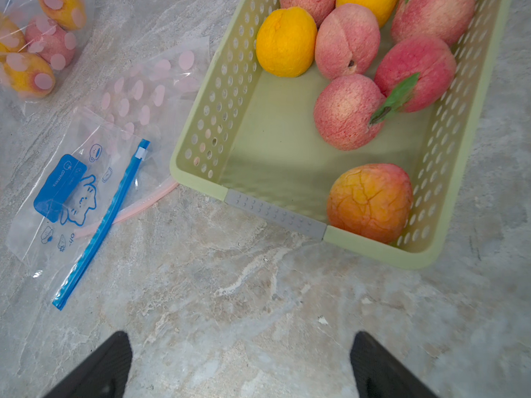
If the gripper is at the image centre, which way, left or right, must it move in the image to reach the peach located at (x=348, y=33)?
right

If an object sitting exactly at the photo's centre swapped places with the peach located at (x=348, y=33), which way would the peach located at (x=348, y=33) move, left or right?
left

